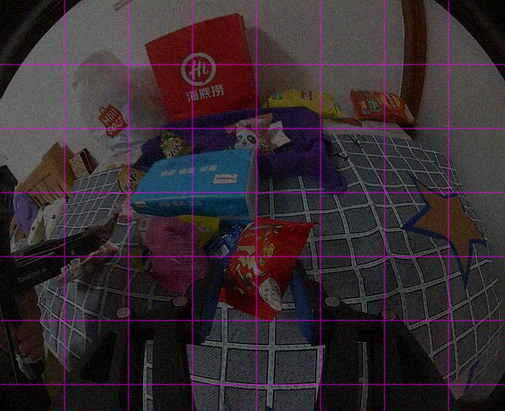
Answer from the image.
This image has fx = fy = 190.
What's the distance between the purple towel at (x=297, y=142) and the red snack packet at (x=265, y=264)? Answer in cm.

Around 26.9 centimeters, point to point.

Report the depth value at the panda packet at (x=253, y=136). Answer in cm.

Roughly 27.5 centimeters.

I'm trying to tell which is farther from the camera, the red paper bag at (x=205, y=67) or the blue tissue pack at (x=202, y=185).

The red paper bag, it's more distant.

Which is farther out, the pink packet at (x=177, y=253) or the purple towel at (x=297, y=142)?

The purple towel is the more distant one.

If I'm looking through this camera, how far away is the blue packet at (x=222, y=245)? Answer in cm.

20.0 centimeters, roughly.

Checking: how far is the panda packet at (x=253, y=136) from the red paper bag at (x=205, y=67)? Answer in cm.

approx 24.0 centimeters

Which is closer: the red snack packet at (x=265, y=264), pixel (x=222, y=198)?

The red snack packet at (x=265, y=264), I think.

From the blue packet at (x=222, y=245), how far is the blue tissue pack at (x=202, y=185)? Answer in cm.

~6.7 centimeters

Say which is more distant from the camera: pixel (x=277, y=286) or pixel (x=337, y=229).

Pixel (x=337, y=229), I'd say.

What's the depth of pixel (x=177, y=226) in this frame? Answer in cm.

17.6 centimeters or so.

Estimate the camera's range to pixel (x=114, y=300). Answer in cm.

Its depth is about 17.3 centimeters.

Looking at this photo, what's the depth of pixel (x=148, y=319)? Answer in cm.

Its depth is about 6.5 centimeters.

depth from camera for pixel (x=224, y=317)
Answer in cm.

Somewhere near 15.7 centimeters.

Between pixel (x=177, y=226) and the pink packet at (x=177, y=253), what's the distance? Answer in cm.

Just about 2.6 centimeters.

